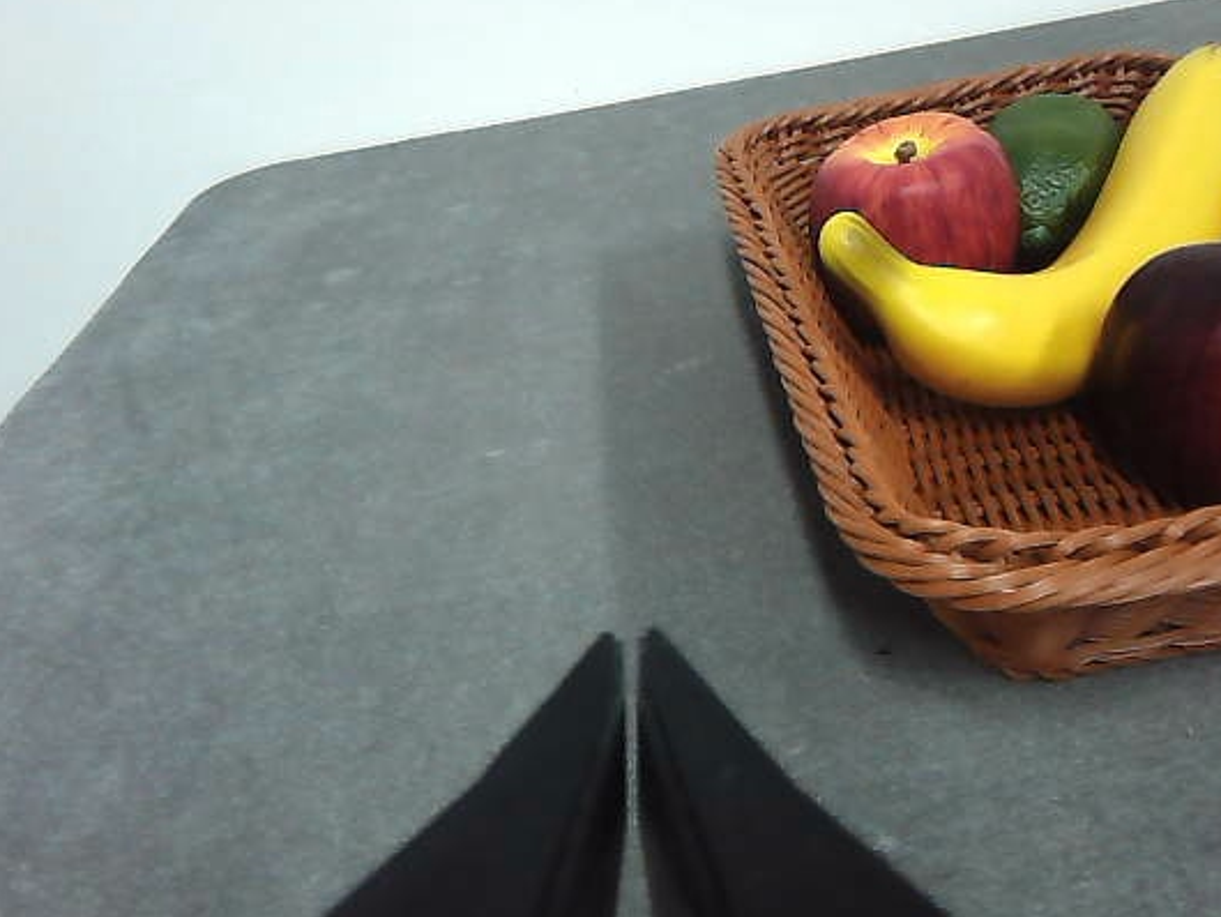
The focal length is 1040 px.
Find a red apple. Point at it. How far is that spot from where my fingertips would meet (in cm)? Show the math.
Where the fingertips would meet: pixel (640, 662), depth ≈ 12.3 cm
Red apple: pixel (929, 178), depth ≈ 33.0 cm
Forward = object depth - fingertip depth = 33.0 - 12.3 = 20.7 cm
Right of the fingertips ≈ 9.2 cm
Down from the fingertips ≈ -10.3 cm
Distance = √(forward² + right² + down²) = √(20.7² + 9.2² + (-10.3)²) = 24.9 cm
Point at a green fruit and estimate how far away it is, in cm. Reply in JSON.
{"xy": [1058, 139], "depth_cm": 37.1}
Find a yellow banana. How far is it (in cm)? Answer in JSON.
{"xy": [996, 339], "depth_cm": 29.5}
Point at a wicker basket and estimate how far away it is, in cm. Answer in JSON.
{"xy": [1026, 572], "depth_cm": 20.2}
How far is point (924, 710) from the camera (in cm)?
25.1
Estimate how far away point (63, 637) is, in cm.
32.6
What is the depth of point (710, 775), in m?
0.088
